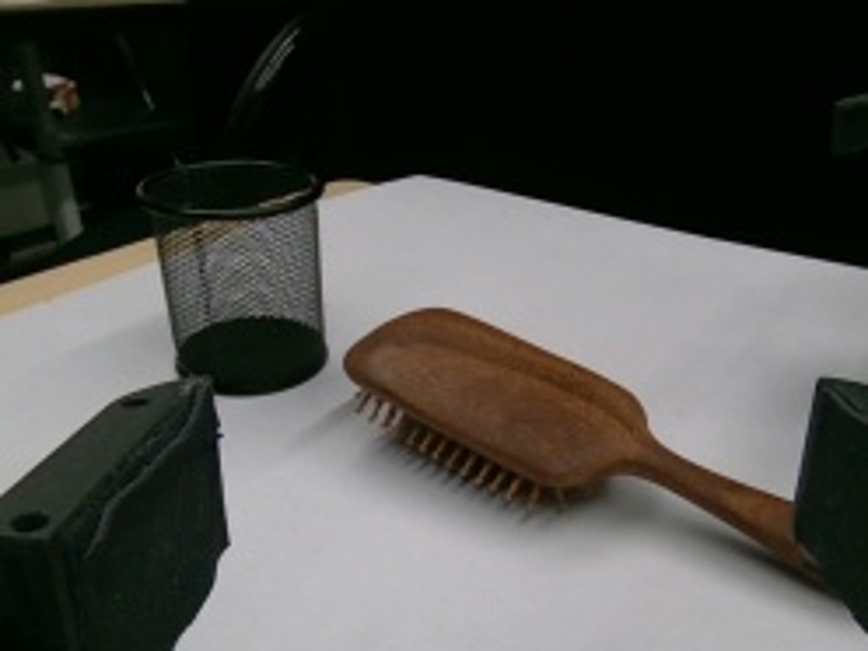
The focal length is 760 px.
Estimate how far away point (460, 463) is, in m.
0.351
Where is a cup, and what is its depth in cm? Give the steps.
Location: (229, 330)
Edges: (227, 161), (237, 392)
Span in pixels = √((237 - 227)² + (392 - 161)²) = 231 px
True span ≈ 12.5 cm
Distance from the camera = focal length · true span / span in pixels = 760 · 12.5 / 231 = 41.1 cm
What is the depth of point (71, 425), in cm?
37.0
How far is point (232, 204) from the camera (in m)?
0.401
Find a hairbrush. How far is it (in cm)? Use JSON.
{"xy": [495, 407], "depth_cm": 31.7}
